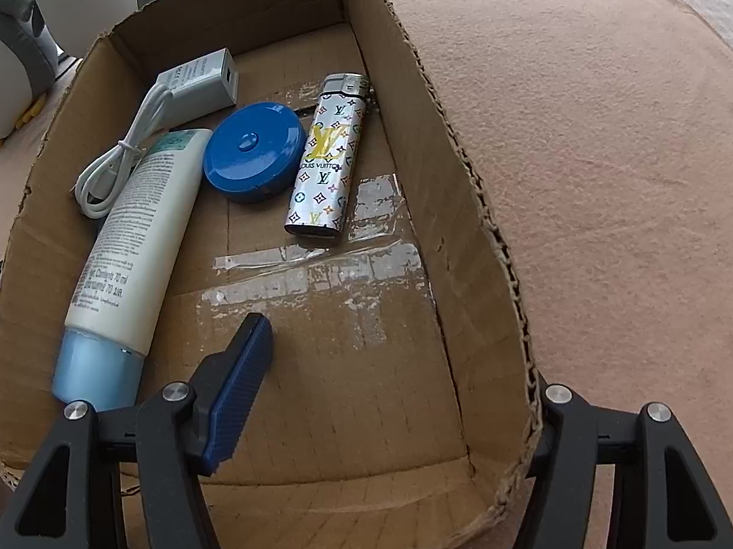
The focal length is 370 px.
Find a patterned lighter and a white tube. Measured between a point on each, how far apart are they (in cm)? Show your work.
Patterned lighter: at (325, 163), depth: about 15.7 cm
White tube: at (138, 229), depth: about 13.9 cm
Gap across the image: about 8.7 cm
Depth gap = 15.7 - 13.9 = 1.8 cm
Distance = sqrt(gap across the image^2 + depth gap^2) = sqrt(8.7^2 + 1.8^2) = 8.9 cm
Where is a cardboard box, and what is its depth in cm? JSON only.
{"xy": [489, 229], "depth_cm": 7.9}
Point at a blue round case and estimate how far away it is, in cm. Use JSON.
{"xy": [255, 161], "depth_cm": 16.2}
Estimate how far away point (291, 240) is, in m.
0.155
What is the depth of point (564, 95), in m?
0.179
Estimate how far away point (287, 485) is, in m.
0.108
